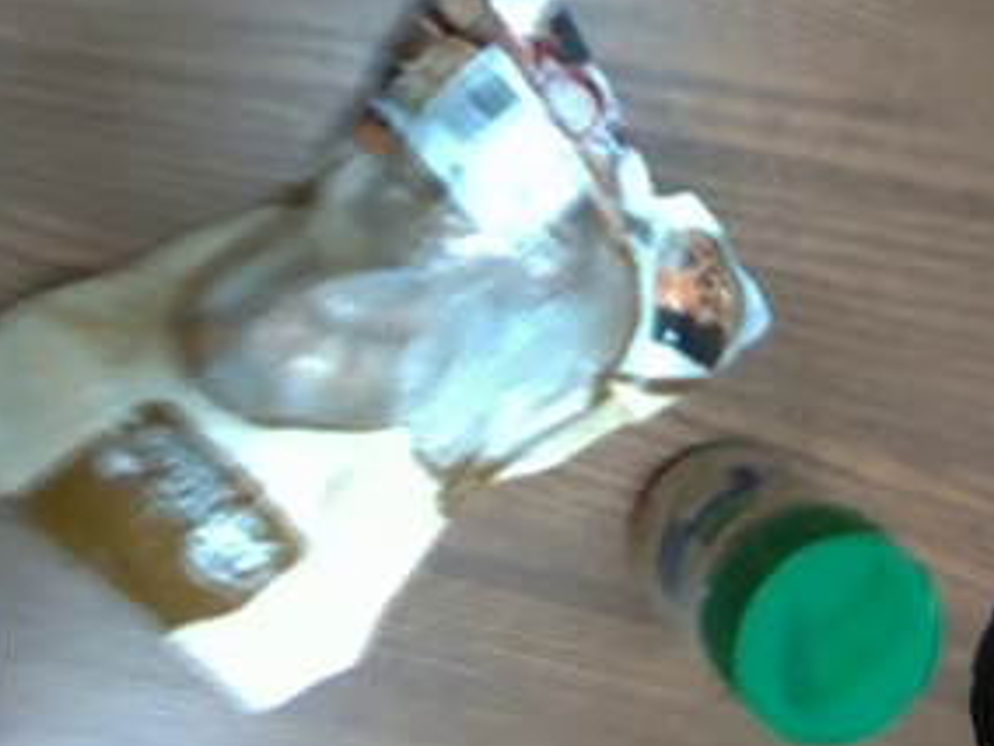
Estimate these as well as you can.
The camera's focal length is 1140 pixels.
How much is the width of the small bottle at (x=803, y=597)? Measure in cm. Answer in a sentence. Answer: Width-wise, the small bottle at (x=803, y=597) comes in at 5.8 cm.
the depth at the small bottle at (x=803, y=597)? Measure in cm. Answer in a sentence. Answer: The small bottle at (x=803, y=597) lies at roughly 32.1 cm from the camera.
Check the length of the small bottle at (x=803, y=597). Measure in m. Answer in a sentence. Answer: Tip to tip, the small bottle at (x=803, y=597) measures about 0.103 m.
